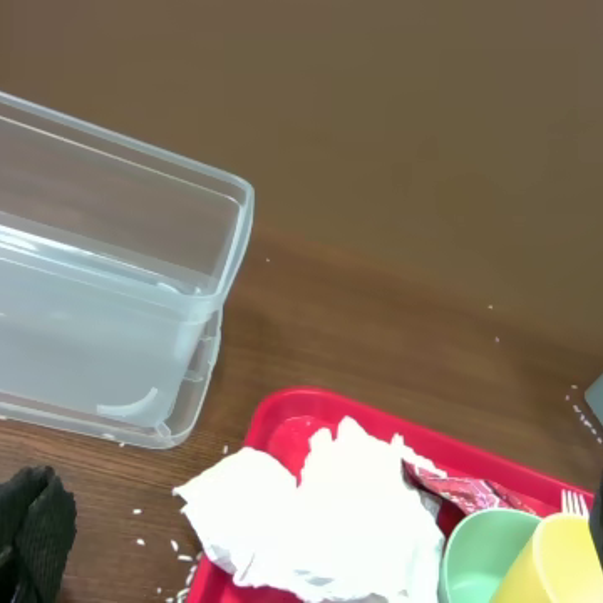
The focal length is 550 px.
Q1. Must the jaws be moved left so they line up with the green bowl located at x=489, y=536? (Y/N)
A1. N

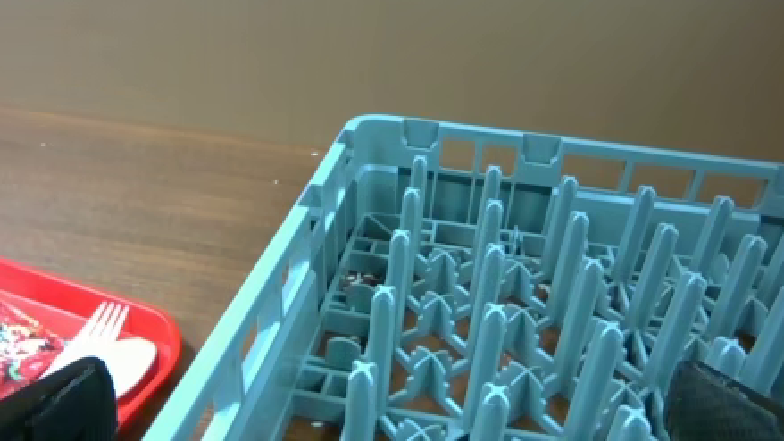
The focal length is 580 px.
Q2. Must the jaws be moved left so they line up with the red serving tray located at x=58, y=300? (Y/N)
A2. Y

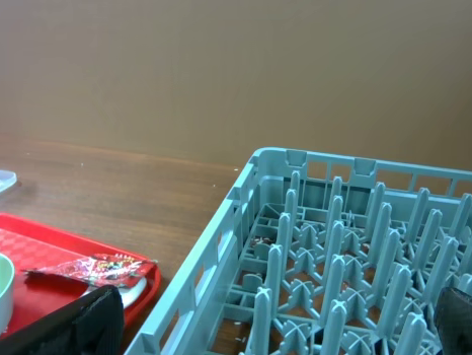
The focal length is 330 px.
Q3. Must the jaws be moved left so they line up with the red wrapper? (Y/N)
A3. Y

